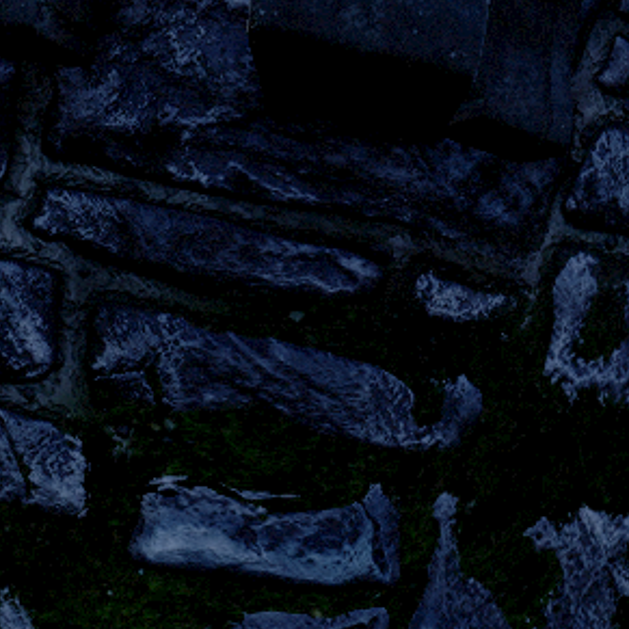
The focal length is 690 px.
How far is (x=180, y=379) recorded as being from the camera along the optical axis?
6.50 ft

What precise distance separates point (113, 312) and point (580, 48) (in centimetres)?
160

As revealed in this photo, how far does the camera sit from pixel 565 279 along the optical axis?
2220 millimetres

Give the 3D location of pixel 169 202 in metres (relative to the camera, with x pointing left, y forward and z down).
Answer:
(0.38, 2.01, -0.29)

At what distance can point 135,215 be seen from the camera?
6.73ft

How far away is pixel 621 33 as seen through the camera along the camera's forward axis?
2203mm

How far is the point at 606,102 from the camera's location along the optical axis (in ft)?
7.25

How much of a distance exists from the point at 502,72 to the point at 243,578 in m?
1.57

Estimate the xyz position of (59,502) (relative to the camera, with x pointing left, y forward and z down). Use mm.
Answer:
(754, 2122, 575)

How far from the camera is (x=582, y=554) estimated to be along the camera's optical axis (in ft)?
7.83

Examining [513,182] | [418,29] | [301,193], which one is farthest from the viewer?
[513,182]

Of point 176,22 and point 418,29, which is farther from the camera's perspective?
point 176,22

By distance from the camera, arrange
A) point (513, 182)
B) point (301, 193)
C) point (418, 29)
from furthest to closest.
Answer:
point (513, 182) → point (301, 193) → point (418, 29)

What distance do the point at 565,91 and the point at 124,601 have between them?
1925 millimetres

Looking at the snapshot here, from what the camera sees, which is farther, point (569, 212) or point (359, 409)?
point (569, 212)

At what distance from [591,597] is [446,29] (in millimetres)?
2065

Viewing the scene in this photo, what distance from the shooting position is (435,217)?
2013 mm

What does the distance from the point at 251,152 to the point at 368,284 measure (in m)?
0.47

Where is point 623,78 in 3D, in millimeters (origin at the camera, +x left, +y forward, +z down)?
(-1000, 2227, -746)

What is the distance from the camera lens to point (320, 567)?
6.54 ft

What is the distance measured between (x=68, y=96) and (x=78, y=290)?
21.5 inches

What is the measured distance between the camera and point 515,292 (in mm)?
2148

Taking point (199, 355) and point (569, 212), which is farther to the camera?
point (569, 212)
